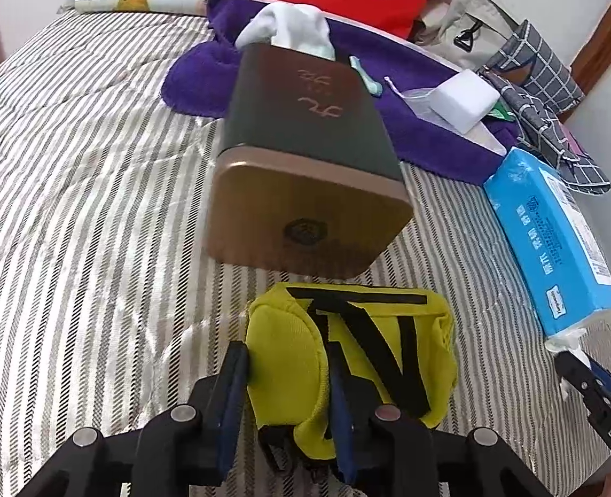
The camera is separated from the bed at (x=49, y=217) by 13 centimeters.
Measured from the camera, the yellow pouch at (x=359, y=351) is 13 centimeters away.
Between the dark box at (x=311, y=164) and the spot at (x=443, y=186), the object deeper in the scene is the spot at (x=443, y=186).
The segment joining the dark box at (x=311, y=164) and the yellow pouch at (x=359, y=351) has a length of 7 centimeters.
